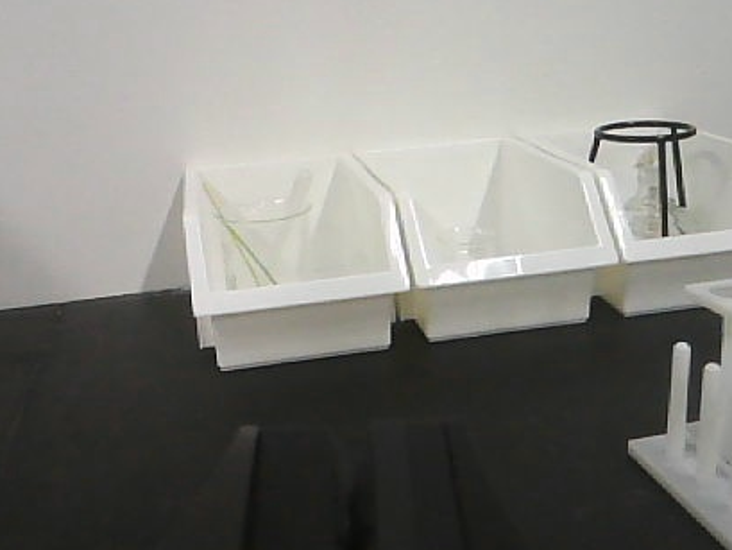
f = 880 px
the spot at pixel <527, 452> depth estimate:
51.7 centimeters.
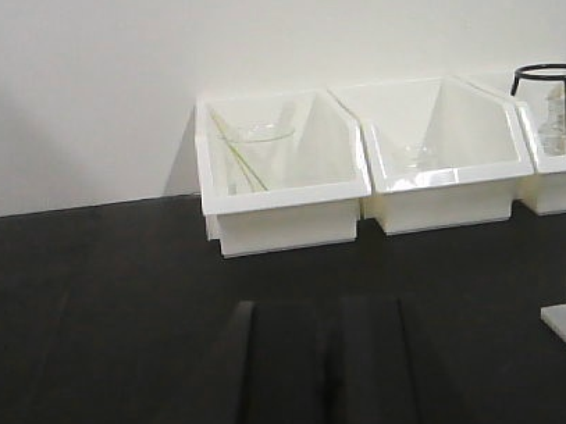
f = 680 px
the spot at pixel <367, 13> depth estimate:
80.1 centimeters.
